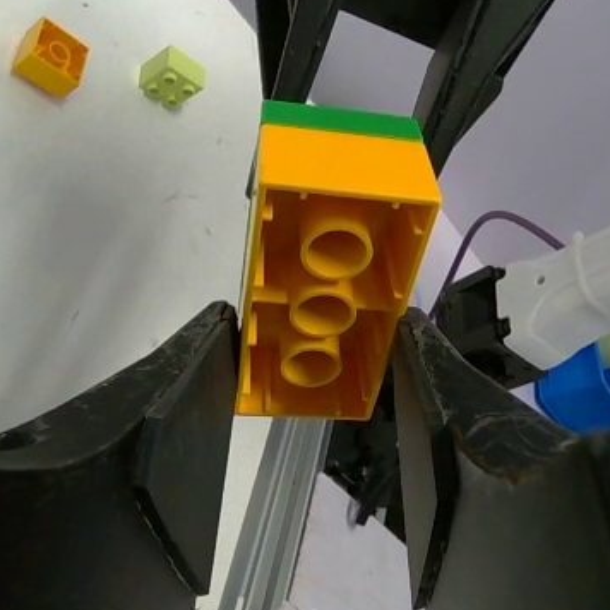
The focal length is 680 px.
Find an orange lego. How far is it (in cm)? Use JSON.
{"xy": [346, 194], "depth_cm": 11.3}
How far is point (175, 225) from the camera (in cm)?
44.8
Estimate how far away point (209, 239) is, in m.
0.470
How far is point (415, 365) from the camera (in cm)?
10.5
